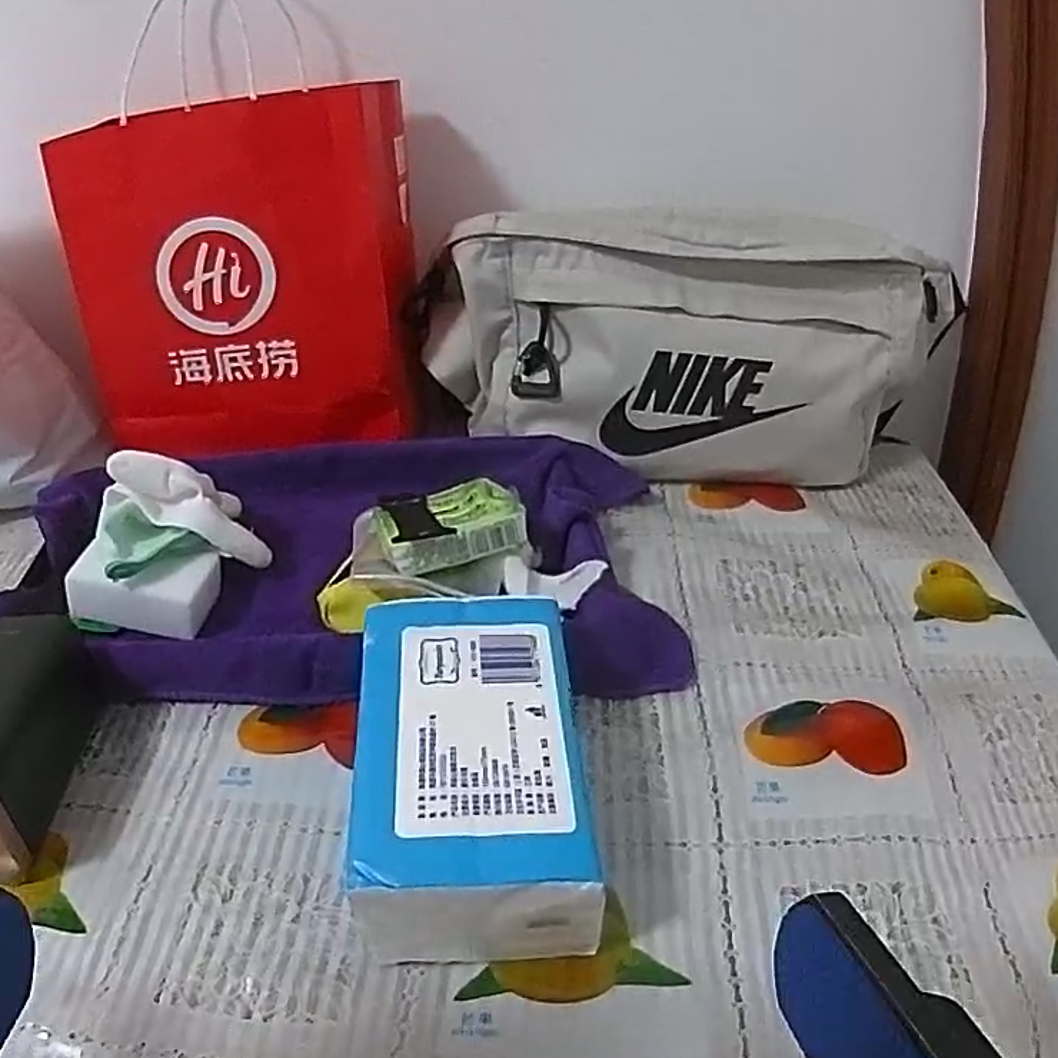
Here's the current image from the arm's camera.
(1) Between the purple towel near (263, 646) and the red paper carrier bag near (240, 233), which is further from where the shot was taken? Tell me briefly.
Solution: The red paper carrier bag.
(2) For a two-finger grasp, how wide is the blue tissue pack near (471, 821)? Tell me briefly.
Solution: Probably around 85 millimeters.
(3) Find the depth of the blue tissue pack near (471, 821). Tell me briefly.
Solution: It's 306 millimeters away.
